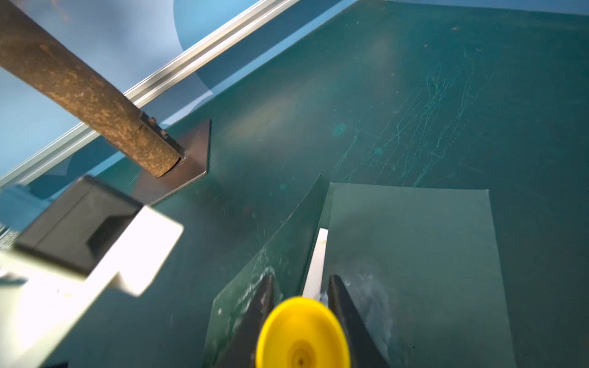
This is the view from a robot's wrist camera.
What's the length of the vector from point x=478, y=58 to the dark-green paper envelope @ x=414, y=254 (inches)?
Taking depth into account, point x=478, y=58 and the dark-green paper envelope @ x=414, y=254 are 8.8 inches apart.
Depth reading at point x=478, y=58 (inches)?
By my estimate, point x=478, y=58 is 8.9 inches from the camera.
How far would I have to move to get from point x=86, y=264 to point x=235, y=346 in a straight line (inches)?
Measured in 3D, the distance from point x=86, y=264 to point x=235, y=346 is 2.8 inches.
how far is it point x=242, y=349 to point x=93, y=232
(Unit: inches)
As the crow flies, point x=242, y=349 to point x=93, y=232 is 3.0 inches.
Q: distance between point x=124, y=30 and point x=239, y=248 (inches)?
The distance from point x=124, y=30 to point x=239, y=248 is 19.9 inches.
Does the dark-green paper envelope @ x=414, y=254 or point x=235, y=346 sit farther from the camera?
Between the dark-green paper envelope @ x=414, y=254 and point x=235, y=346, the greater distance from the camera belongs to the dark-green paper envelope @ x=414, y=254.
